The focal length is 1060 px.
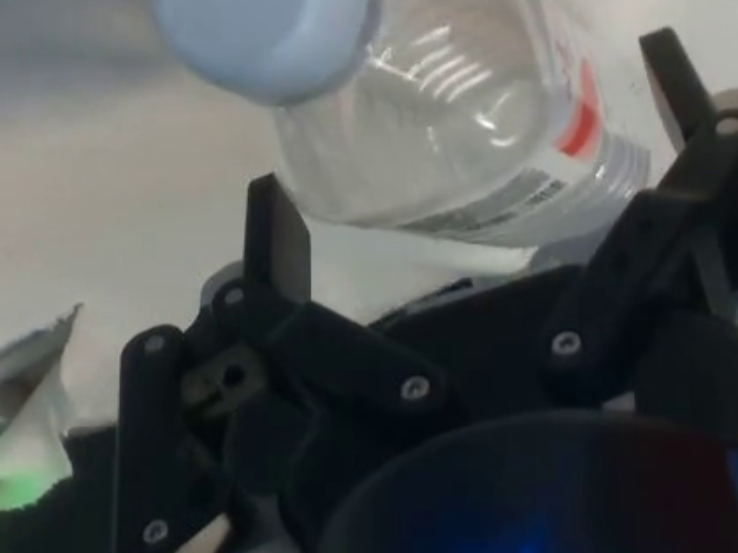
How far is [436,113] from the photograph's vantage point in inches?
7.87

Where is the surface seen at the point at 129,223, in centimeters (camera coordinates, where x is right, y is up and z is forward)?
(-8.6, 1.9, 37.9)

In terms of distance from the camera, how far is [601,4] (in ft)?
1.086

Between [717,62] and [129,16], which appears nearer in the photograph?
[129,16]

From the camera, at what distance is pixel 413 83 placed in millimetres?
192

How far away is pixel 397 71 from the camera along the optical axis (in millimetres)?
189

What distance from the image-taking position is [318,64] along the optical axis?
6.62 inches

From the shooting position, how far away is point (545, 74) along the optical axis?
0.213m

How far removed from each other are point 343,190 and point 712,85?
325 mm

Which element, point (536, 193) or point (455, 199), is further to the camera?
point (536, 193)

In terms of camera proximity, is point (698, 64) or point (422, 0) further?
point (698, 64)

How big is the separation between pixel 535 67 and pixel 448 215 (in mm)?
38

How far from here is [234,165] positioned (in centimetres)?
35.7

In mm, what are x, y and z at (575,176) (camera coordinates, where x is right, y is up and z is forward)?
(49, 24, 258)

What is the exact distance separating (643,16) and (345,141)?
0.626 feet

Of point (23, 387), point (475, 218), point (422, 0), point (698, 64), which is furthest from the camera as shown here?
point (23, 387)

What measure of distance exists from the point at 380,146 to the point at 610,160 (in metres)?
0.096

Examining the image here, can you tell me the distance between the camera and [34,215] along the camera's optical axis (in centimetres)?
33.4

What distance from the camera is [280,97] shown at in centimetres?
17.5

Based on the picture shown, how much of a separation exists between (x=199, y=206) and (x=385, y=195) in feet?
0.603

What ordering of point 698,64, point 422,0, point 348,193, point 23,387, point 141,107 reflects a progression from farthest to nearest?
1. point 23,387
2. point 698,64
3. point 141,107
4. point 348,193
5. point 422,0

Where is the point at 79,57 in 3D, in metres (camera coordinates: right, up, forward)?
(-0.065, 0.050, 0.239)
